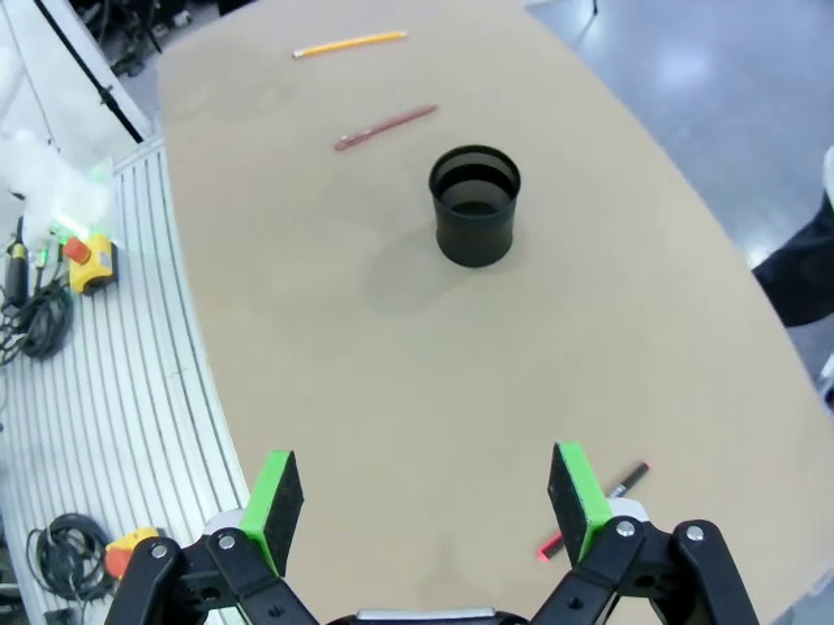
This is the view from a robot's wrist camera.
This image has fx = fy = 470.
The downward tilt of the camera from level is 69°.
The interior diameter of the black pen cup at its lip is 7.6 cm.
